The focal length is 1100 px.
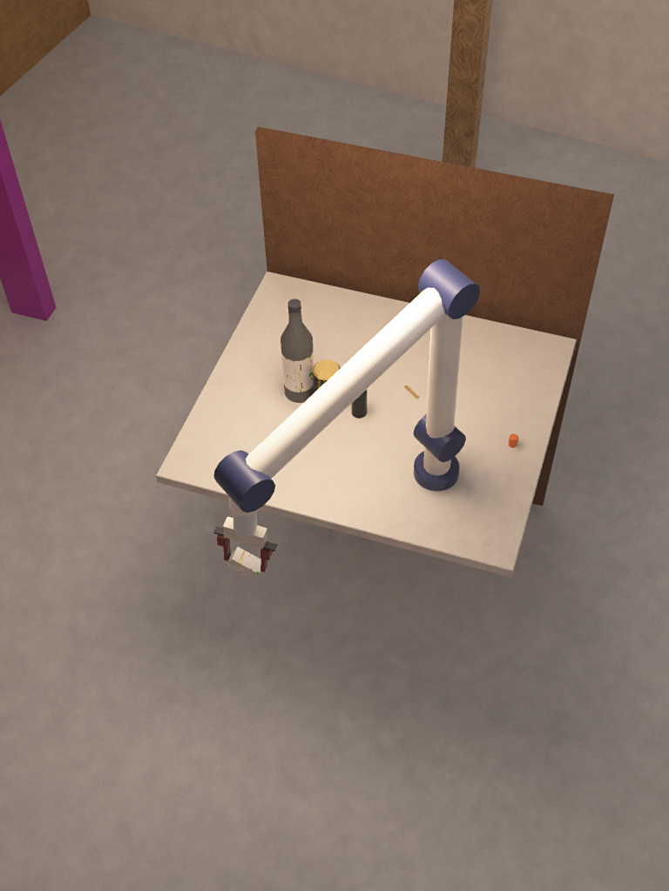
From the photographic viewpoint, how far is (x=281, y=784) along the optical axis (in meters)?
2.884

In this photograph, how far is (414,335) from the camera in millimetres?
2050

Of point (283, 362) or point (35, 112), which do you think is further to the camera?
point (35, 112)

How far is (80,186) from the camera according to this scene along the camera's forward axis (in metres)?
4.450

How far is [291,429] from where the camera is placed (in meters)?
2.024

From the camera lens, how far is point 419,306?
2.050 metres

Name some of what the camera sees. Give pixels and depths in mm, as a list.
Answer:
- cylinder [360,405]: 2622 mm
- box [245,563]: 2236 mm

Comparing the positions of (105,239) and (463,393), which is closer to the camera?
(463,393)

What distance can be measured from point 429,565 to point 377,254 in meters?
0.984

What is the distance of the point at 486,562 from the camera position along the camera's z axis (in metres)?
2.397

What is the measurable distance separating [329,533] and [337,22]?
8.082ft

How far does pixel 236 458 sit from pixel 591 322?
2242 mm

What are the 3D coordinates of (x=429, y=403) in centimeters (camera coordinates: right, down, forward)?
(20.1, -9.0, 233.1)

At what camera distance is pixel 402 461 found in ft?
8.445

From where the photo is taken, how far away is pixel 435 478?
2.497 m

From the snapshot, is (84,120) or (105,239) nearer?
(105,239)

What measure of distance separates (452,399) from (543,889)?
128.8 centimetres

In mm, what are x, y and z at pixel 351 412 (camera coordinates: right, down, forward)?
(41, -79, 2666)
